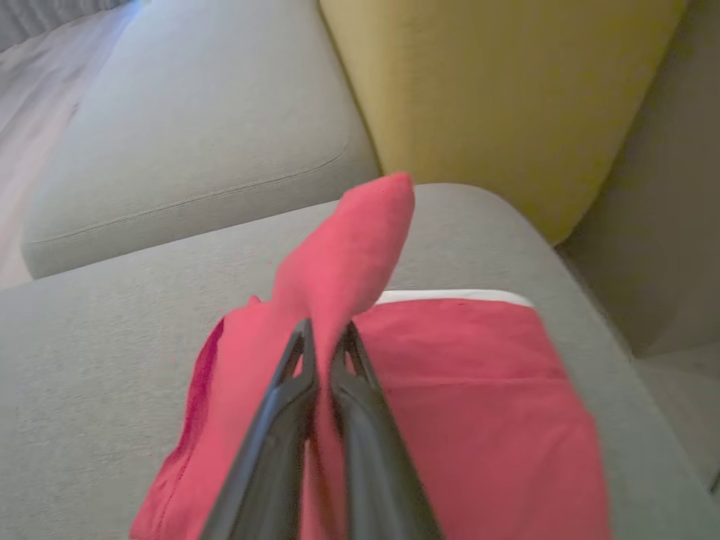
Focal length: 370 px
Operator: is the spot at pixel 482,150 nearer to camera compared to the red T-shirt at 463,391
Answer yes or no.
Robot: No.
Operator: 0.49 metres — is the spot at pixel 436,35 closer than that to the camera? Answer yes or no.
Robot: Yes.
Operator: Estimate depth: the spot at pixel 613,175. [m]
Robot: Somewhere near 0.535 metres.
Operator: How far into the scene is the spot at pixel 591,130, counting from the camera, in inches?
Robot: It's about 18.2 inches away.
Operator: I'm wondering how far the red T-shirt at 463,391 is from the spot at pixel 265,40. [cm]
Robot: About 75.1 centimetres.
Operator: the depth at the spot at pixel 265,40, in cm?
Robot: I'd say 71.1 centimetres.
